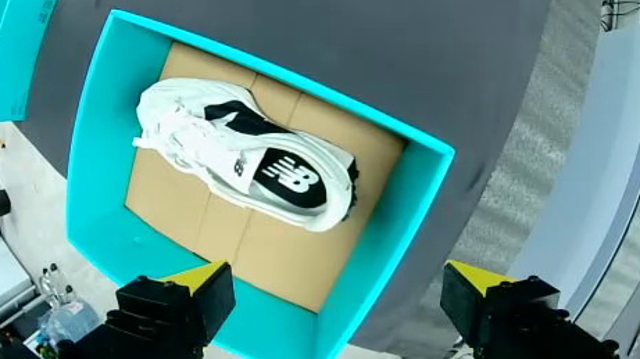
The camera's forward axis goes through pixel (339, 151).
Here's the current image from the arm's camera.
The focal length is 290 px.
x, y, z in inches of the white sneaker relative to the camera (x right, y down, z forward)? (-5.1, -1.1, 10.5)
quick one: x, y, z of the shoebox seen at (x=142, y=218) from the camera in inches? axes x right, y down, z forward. (-12.3, 4.0, 15.1)
